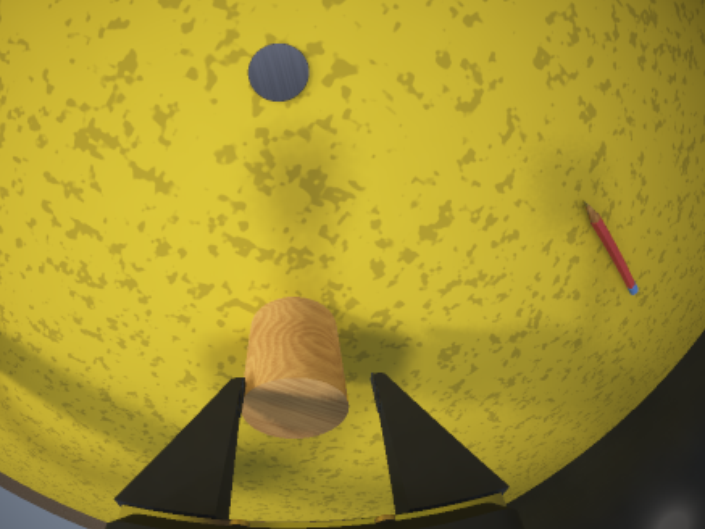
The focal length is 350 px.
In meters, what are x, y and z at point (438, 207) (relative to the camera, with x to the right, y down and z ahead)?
(0.039, -0.025, 0.155)

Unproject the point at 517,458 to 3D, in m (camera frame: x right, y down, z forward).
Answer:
(0.195, 0.218, 0.332)

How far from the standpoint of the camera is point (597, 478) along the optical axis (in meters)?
0.350

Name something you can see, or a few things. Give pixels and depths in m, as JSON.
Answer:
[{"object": "pencil", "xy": [612, 247], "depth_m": 0.178}, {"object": "cylinder", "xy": [294, 370], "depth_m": 0.128}, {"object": "coin", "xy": [278, 71], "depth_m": 0.113}]

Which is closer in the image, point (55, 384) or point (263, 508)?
point (55, 384)

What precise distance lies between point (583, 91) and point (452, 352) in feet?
0.538

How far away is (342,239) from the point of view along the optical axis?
6.15 inches

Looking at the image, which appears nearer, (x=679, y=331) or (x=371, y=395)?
(x=371, y=395)

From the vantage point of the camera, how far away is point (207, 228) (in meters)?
0.143

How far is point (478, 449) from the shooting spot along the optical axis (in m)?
0.293

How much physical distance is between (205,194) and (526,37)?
15.7cm

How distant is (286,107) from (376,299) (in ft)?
0.331

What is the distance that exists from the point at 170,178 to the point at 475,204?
0.136 meters

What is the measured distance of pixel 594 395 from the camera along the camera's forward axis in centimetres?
29.2

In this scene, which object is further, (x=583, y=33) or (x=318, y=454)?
(x=318, y=454)

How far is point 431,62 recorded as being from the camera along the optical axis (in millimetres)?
121

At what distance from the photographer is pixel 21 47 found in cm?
8.1

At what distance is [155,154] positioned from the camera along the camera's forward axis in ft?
0.400
